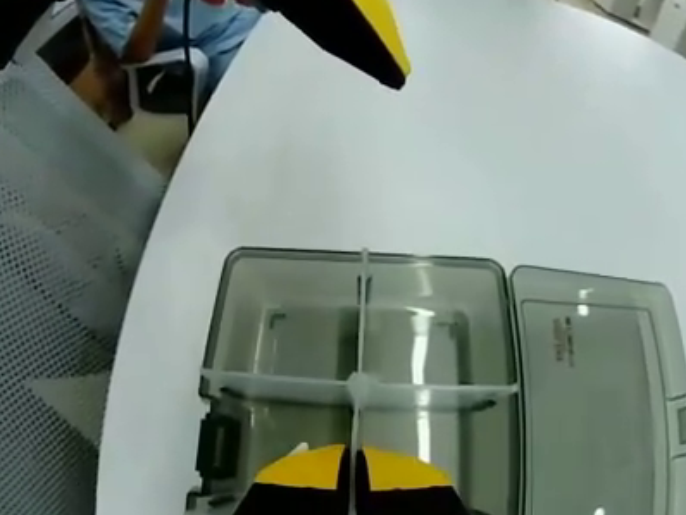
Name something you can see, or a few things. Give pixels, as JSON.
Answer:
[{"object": "clear divider", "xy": [364, 331]}]

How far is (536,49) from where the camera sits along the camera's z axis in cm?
34.0

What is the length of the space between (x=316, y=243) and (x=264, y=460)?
0.383 feet

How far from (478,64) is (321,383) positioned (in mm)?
332

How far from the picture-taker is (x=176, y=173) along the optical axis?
23.9 cm

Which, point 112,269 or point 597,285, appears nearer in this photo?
point 597,285

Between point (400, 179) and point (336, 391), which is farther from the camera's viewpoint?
point (400, 179)

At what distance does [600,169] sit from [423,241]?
0.177 meters

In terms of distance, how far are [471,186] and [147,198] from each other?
0.711ft

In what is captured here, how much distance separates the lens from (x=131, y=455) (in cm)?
14.3

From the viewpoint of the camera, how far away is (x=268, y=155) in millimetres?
242

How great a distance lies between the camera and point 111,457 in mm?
141

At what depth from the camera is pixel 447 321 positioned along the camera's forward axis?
0.573 feet

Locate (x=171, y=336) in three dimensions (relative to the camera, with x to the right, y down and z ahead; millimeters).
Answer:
(-92, 41, 177)

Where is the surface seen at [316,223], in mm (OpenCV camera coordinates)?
(-15, -20, 210)

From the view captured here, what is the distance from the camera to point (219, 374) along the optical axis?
0.115 metres

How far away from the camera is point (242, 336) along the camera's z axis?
0.506 feet

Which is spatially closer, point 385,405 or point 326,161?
point 385,405
